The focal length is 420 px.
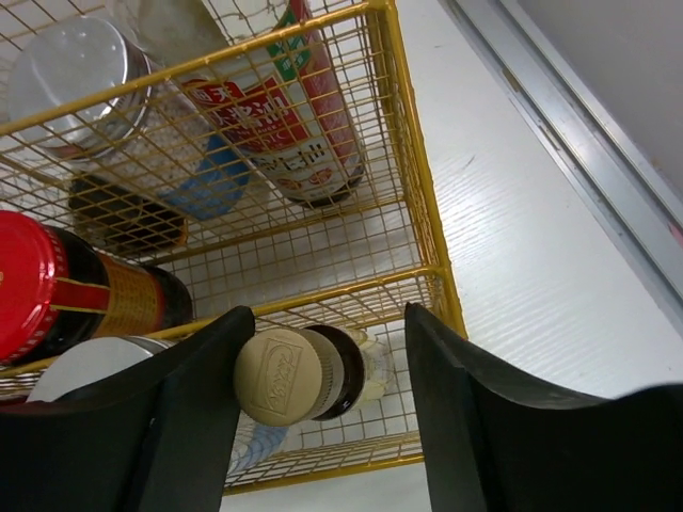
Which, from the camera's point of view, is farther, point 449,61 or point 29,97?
point 449,61

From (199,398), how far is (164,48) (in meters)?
0.13

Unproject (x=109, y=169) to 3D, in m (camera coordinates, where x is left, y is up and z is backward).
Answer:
(0.101, 0.039, -0.180)

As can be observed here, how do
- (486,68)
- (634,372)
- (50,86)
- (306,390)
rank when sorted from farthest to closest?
1. (486,68)
2. (634,372)
3. (50,86)
4. (306,390)

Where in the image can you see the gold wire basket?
[411,160]

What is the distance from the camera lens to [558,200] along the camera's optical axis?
30.4cm

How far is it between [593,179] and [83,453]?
349mm

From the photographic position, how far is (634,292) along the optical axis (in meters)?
0.28

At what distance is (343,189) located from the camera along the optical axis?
0.871ft

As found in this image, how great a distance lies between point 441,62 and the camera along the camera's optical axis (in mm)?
345

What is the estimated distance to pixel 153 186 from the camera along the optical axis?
20.4cm

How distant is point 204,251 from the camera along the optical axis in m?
0.32

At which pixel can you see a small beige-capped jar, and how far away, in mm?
(283, 376), 109 mm

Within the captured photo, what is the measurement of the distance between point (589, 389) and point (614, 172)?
161 mm

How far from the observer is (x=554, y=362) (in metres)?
0.28

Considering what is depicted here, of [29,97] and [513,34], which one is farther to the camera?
[513,34]

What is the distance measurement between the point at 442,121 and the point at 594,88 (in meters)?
0.12

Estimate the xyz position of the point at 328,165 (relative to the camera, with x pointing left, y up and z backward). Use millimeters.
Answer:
(9, 51, -233)

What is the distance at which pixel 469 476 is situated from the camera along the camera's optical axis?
0.244ft
